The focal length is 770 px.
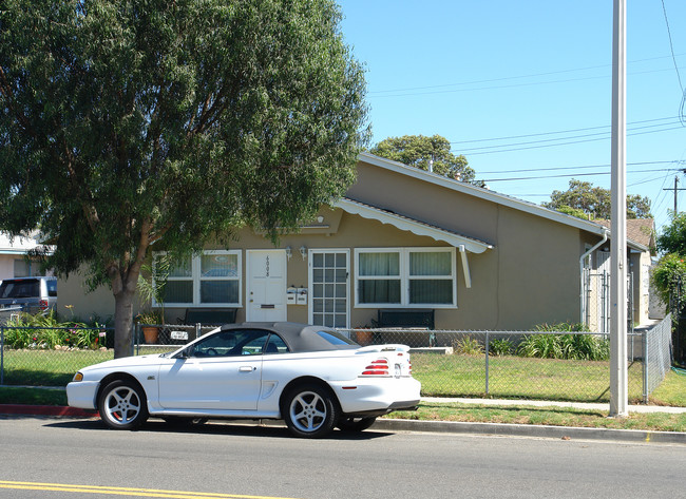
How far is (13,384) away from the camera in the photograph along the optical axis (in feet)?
47.0

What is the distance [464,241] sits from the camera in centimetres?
1833

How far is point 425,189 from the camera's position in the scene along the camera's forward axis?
19.8 meters

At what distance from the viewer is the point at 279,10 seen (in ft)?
38.7

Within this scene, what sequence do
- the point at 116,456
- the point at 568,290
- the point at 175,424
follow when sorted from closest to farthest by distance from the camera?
the point at 116,456 → the point at 175,424 → the point at 568,290

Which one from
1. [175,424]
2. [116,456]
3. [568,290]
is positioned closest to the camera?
[116,456]

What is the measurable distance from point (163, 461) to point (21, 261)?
91.9 ft

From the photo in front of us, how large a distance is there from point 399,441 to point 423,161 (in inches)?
1701

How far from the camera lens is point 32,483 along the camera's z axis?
23.3 ft

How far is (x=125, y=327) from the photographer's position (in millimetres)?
12984

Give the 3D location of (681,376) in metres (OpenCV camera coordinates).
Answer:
(6.90, 2.58, 15.66)

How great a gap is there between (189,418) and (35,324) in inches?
452

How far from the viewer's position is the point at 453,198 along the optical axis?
1953 centimetres

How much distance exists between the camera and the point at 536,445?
31.4 feet

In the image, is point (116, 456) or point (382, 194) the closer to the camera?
point (116, 456)

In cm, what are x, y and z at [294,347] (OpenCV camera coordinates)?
(-63, 129, 1005)

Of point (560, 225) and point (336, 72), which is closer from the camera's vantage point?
point (336, 72)

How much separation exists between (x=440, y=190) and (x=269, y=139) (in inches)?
335

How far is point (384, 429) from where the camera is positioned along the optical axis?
36.1ft

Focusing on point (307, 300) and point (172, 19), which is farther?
point (307, 300)

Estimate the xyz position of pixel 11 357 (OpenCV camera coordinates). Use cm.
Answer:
(-763, 247, 1764)

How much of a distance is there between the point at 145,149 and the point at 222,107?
140cm

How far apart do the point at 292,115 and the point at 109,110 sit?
281 cm
